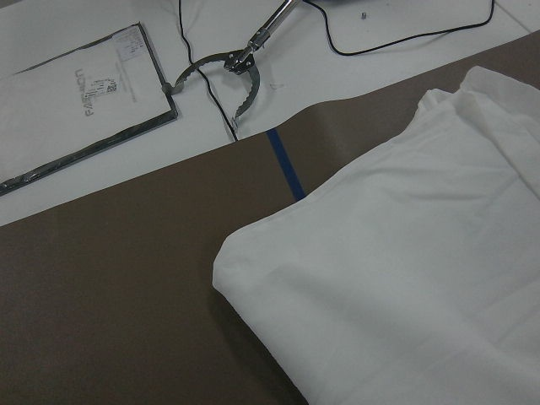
### Ranking the point at column 68, row 37 and the point at column 210, row 244 by distance from the camera, which comes out farther?
The point at column 68, row 37.

### Find the depth of the point at column 195, row 372.
296 mm.

### Camera distance of the point at column 115, row 148?
571 mm.

### what is distance of the point at column 443, row 286 to the camera
295 mm.

### Is the point at column 290, row 85 set back farther from the camera than the point at column 369, row 209?
Yes.

